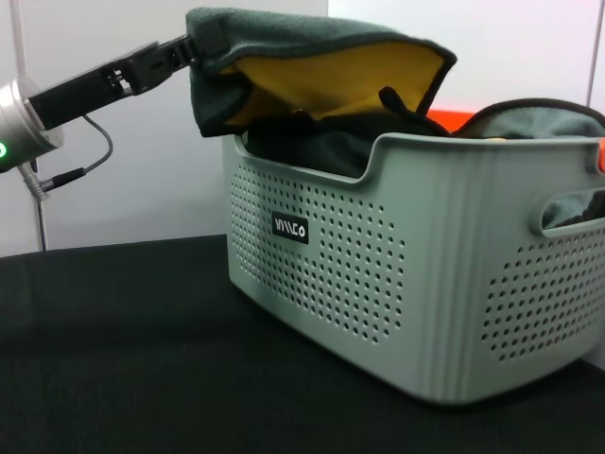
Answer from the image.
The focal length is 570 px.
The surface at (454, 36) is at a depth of 0.654m.
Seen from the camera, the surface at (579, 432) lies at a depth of 0.412m.
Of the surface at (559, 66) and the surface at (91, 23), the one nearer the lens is the surface at (559, 66).
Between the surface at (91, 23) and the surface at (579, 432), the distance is 0.652m.
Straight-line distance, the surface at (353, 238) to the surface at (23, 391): 0.266m.
